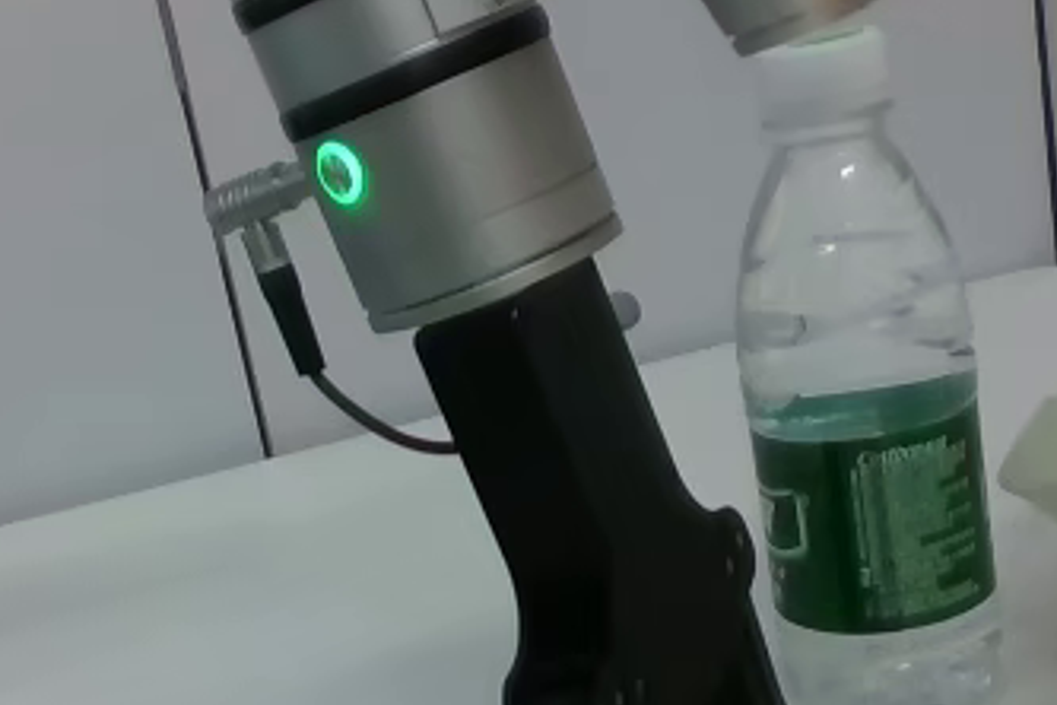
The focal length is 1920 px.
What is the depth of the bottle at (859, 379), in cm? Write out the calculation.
True size ≈ 5.8 cm
Opposite edges: (747, 395), (977, 363)
Size in the image = √((977 - 747)² + (395 - 363)²) = 232 px
Distance from the camera = focal length × true size / size in the image = 1920 × 5.8 / 232 = 48.0 cm
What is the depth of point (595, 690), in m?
0.38
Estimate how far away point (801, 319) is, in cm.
48.3
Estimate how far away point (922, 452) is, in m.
0.48
